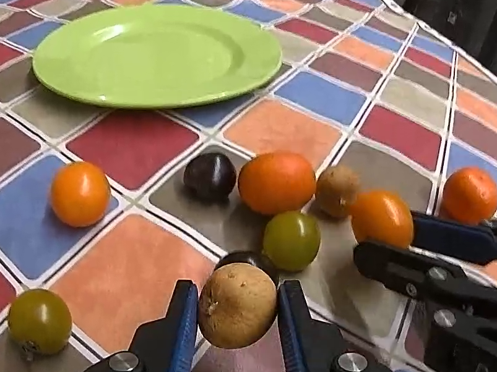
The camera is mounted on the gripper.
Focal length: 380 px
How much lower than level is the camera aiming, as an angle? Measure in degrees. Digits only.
43

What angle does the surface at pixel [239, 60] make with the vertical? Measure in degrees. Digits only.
67

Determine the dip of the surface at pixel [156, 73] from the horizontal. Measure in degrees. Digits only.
1

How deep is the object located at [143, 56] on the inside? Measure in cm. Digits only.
1.5

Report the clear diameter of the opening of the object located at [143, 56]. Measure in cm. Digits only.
19.3

